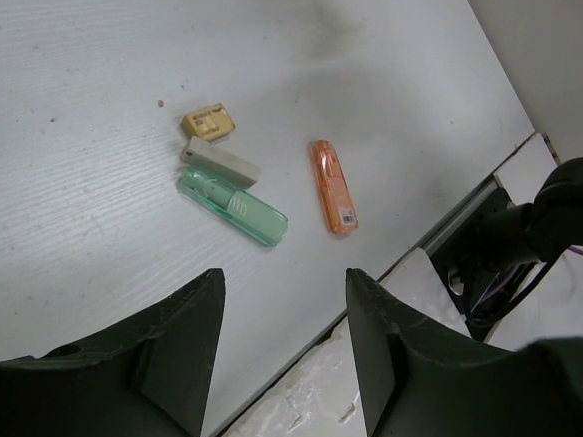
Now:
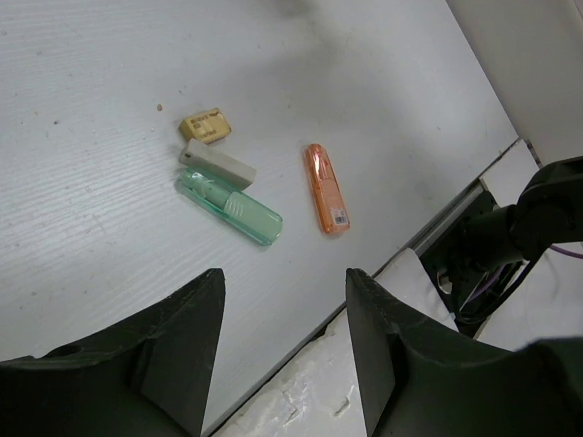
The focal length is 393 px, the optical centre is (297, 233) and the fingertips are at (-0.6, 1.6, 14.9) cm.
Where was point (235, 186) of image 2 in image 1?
[238, 185]
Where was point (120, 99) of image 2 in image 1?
[119, 95]
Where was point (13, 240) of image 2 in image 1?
[8, 243]
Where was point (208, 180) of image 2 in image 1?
[210, 179]
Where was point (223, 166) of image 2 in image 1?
[226, 165]
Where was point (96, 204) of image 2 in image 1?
[94, 205]
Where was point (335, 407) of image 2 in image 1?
[340, 413]
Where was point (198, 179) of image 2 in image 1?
[200, 178]
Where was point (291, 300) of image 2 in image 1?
[296, 303]
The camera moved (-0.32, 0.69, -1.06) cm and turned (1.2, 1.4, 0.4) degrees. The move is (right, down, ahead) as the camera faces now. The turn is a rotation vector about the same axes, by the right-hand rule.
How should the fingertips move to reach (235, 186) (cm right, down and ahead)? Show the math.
Match in image 1: (238, 185)
Lens distortion: small
Without the rotation = (238, 185) rotated by (-1.2, -1.4, -0.4) degrees = (228, 194)
Disparity in y = 194 − 186 = 8 px, too small to triangulate
Depth by eye ≈ 29.9 cm
Right of the camera = (x − centre x) × depth / focal length = (235 − 297) × 29.9 / 393 = -4.7 cm
Down from the camera = (y − centre y) × depth / focal length = (186 − 233) × 29.9 / 393 = -3.6 cm
From the fingertips = (right, down, depth) − fingertips = (-4.7, -3.6, 29.9) − (-0.6, 1.6, 14.9) = (-4.1, -5.2, 15.0) cm
Between the fingers? no
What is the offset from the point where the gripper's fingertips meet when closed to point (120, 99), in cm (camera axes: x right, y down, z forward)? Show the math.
Match in image 1: (119, 95)
Lens distortion: small
Without the rotation = (119, 95) rotated by (-1.2, -1.4, -0.4) degrees = (108, 104)
Disparity in x = 108 − 120 = -12 px
Pixels from centre = 108 − 297 = -189 px
Depth = (focal length × move right − pixels from centre × move ahead) / disparity = (393 × (-0.32) − (-189) × (-1.06)) / (-12) = (-125.76 − 200.34) / (-12) = -326.1 / (-12) = 27.2 cm
Right of the camera ≈ -12.4 cm
Down from the camera ≈ -9.4 cm
From the fingertips = (right, down, depth) − fingertips = (-12.4, -9.4, 27.2) − (-0.6, 1.6, 14.9) = (-11.8, -11.0, 12.3) cm
Between the fingers? no
